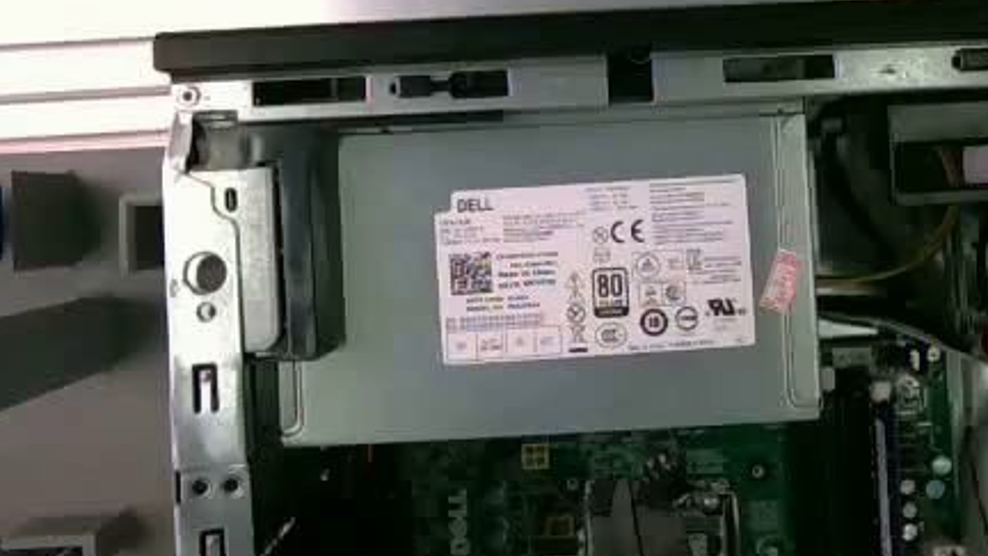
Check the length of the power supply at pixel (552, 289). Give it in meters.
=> Best guess, 0.115m.
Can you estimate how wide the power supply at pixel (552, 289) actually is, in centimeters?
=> Maybe 7.7cm.
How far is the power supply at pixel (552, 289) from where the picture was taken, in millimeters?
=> Depth: 222mm.
